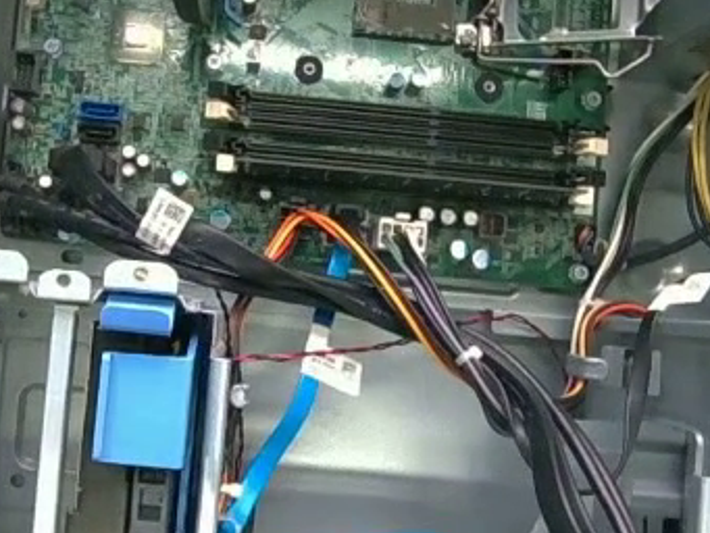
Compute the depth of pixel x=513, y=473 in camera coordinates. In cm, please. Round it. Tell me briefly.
From where the picture was taken, pixel x=513, y=473 is about 36 centimetres away.
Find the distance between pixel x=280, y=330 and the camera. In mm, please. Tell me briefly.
Along the camera's viewing axis, pixel x=280, y=330 is 342 millimetres out.
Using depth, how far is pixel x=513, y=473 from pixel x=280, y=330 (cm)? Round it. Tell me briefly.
The real-world distance between pixel x=513, y=473 and pixel x=280, y=330 is approximately 12 centimetres.
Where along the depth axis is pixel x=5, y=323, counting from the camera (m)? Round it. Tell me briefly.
Looking through the camera, pixel x=5, y=323 is about 0.33 metres away.
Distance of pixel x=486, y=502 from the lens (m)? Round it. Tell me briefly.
From the viewpoint of this photo, pixel x=486, y=502 is 0.36 metres away.
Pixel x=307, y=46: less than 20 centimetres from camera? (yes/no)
no
